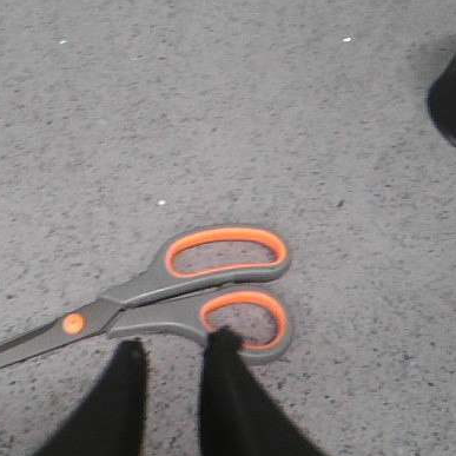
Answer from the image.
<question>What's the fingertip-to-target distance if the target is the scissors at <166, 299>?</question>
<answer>About 18.9 cm</answer>
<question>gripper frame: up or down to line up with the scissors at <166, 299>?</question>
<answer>Down</answer>
